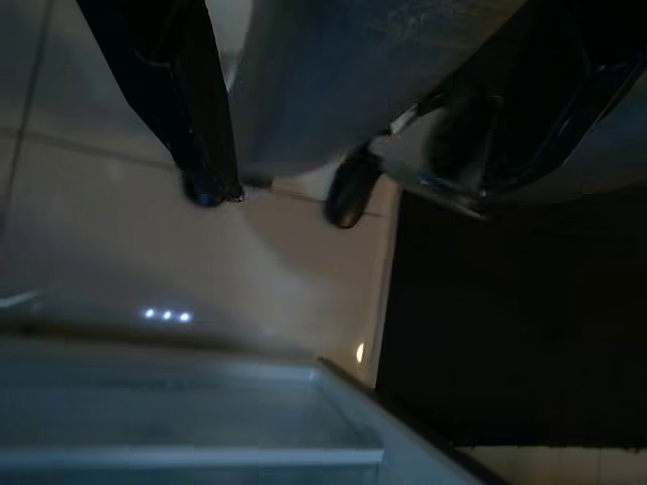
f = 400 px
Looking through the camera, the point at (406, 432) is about 32 centimeters away.
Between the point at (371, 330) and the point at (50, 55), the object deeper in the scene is the point at (371, 330).
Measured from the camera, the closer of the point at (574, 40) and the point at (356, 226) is the point at (574, 40).
